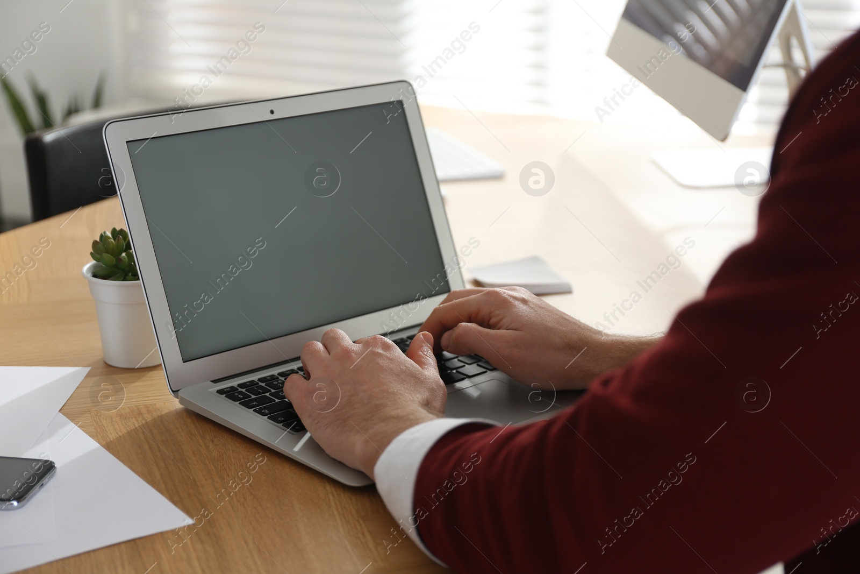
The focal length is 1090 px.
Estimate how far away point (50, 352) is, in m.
0.95
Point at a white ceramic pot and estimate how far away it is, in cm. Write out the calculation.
Location: (123, 322)
Endpoints: (94, 261), (142, 367)
Span in the image = √((142 - 94)² + (367 - 261)²) = 116 px
Real span ≈ 9.8 cm
Depth = focal length · real span / span in the image = 1090 · 9.8 / 116 = 92.1 cm
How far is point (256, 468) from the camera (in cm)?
79.4
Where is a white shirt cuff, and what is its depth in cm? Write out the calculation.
Location: (406, 473)
Endpoints: (385, 547), (428, 422)
Span in the image = √((428 - 385)² + (547 - 422)²) = 132 px
Real span ≈ 9.0 cm
Depth = focal length · real span / span in the image = 1090 · 9.0 / 132 = 74.3 cm
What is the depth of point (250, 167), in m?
0.93
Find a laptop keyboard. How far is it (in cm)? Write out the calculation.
Location: (284, 410)
Endpoints: (219, 394), (485, 361)
Span in the image = √((485 - 219)² + (394 - 361)²) = 268 px
Real span ≈ 21.4 cm
Depth = focal length · real span / span in the image = 1090 · 21.4 / 268 = 87.0 cm
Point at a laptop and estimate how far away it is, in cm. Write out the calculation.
Location: (293, 253)
Endpoints: (111, 122), (520, 422)
Span in the image = √((520 - 111)² + (422 - 122)²) = 507 px
Real span ≈ 42.9 cm
Depth = focal length · real span / span in the image = 1090 · 42.9 / 507 = 92.2 cm
